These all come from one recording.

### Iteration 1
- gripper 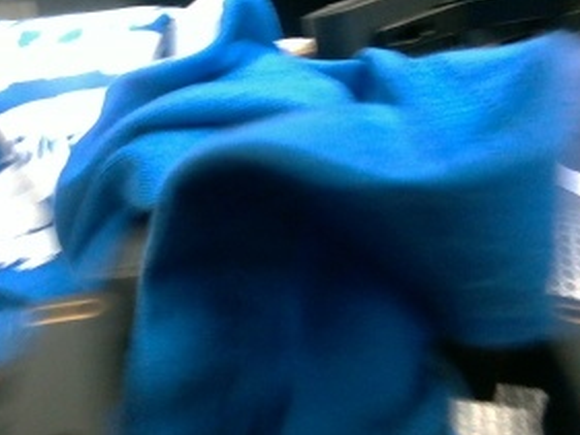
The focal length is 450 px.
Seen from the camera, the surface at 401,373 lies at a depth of 7.3 cm.
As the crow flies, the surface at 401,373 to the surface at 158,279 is 4.2 cm.

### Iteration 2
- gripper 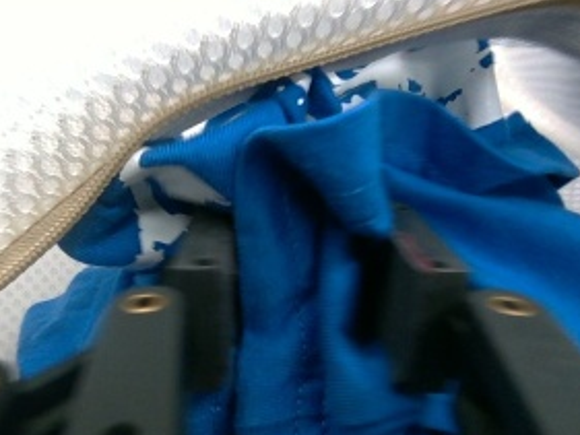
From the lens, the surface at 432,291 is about 7.0 cm away.
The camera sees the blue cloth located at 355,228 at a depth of 8.2 cm.
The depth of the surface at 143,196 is 8.6 cm.

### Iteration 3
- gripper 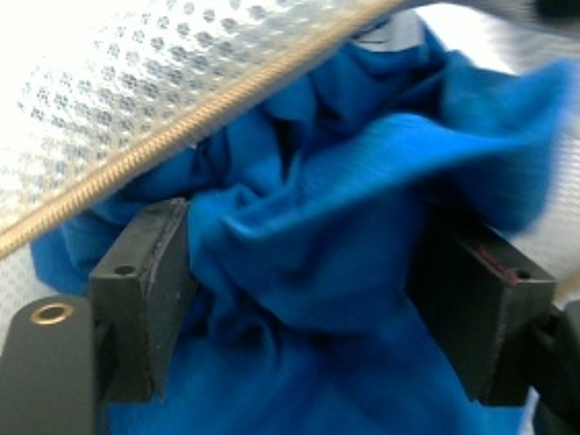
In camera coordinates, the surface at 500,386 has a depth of 7.6 cm.
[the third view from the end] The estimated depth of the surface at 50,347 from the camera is 6.2 cm.

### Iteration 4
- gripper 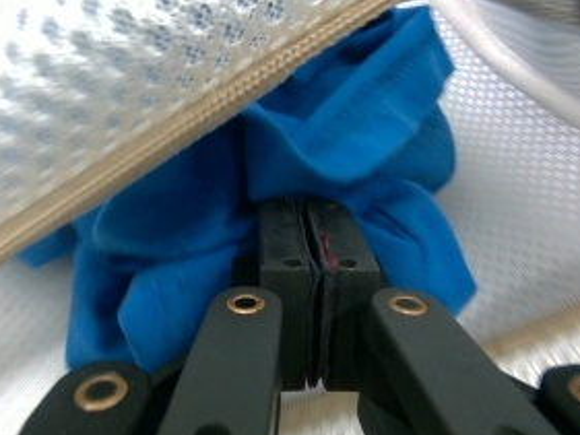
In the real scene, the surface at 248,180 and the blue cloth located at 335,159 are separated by 2.1 cm, point to point.

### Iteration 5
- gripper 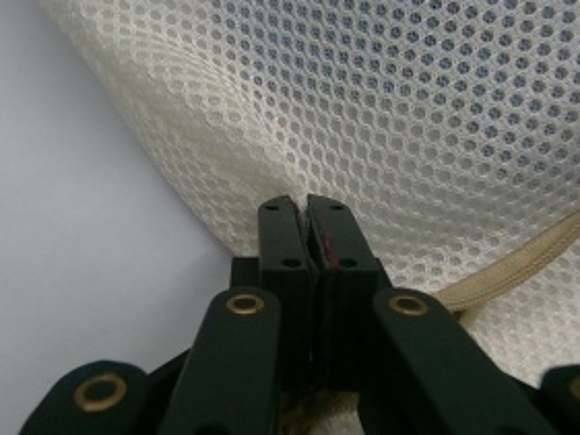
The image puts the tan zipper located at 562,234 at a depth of 12.8 cm.
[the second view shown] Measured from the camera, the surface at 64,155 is 7.7 cm away.

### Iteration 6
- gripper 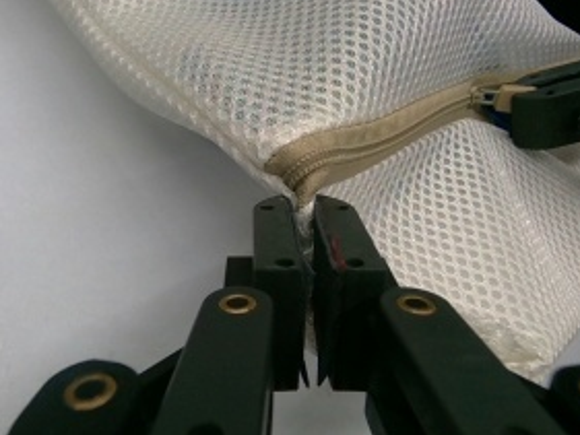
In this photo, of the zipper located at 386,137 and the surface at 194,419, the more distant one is the zipper located at 386,137.
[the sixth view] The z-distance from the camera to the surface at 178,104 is 13.1 cm.
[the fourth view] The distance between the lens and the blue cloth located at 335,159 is 10.6 cm.
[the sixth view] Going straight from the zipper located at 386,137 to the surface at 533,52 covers 9.6 cm.
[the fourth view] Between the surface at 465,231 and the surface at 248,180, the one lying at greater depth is the surface at 465,231.
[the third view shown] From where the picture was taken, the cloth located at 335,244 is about 8.8 cm away.
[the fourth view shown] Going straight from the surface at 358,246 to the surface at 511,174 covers 13.6 cm.
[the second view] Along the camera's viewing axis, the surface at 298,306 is 8.6 cm out.
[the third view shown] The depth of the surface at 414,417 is 9.1 cm.
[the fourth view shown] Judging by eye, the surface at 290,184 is 10.6 cm from the camera.
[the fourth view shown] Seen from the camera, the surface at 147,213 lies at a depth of 9.1 cm.
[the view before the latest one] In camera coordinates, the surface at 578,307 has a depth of 12.7 cm.
